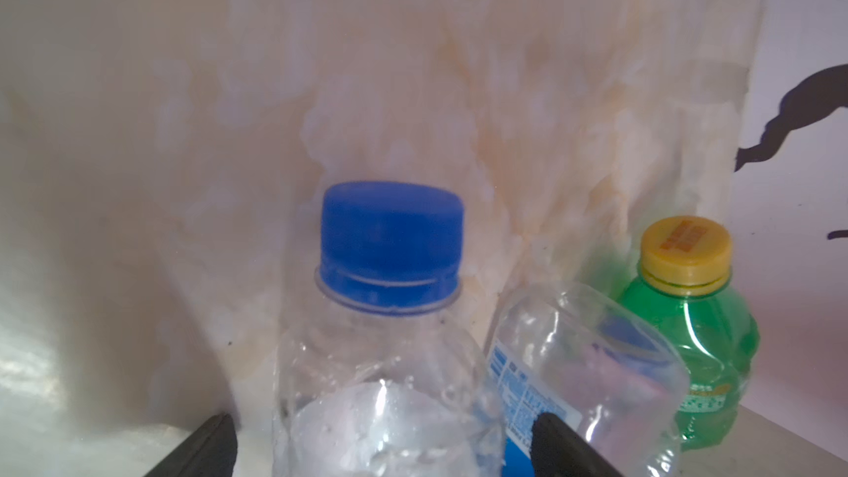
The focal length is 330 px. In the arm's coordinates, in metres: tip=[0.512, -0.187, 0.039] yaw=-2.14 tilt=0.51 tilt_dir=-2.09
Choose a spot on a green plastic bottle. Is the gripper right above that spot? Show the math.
Green plastic bottle: at (678, 294)
Going straight down, the gripper lands at: (340, 375)
Offset right in the image ≈ 0.149 m
Offset up in the image ≈ 0.003 m
Image right, in the arm's axes = (cos(yaw), sin(yaw)) = (cos(-2.14), sin(-2.14)) = (-0.539, -0.842)
Image up, in the arm's axes = (-sin(yaw), cos(yaw)) = (0.842, -0.539)
Move = offset right × image right + offset up × image up = 0.149 × (-0.539, -0.842) + 0.003 × (0.842, -0.539) = (-0.078, -0.127) m
Target = tip + move = (0.512, -0.187) + (-0.078, -0.127) = (0.434, -0.314) m
Distance to move = √((-0.078)² + (-0.127)²) = 0.149 m
Lined up (within 0.02 m)? 0.149 ≥ 0.02, so no
